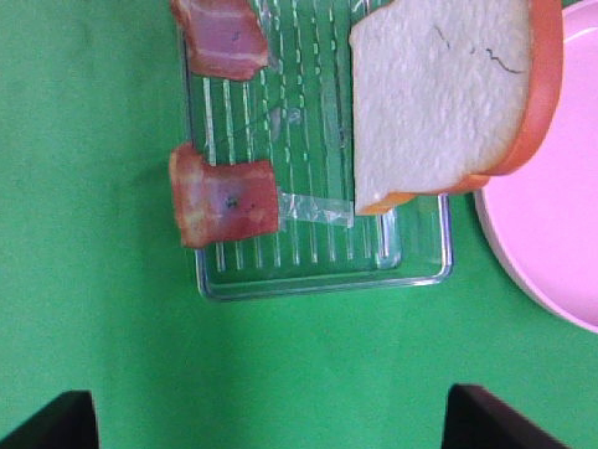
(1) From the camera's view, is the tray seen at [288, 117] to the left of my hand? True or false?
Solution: false
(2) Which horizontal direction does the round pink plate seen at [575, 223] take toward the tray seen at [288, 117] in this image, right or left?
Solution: left
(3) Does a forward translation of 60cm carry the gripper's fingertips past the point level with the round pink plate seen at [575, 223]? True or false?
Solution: true
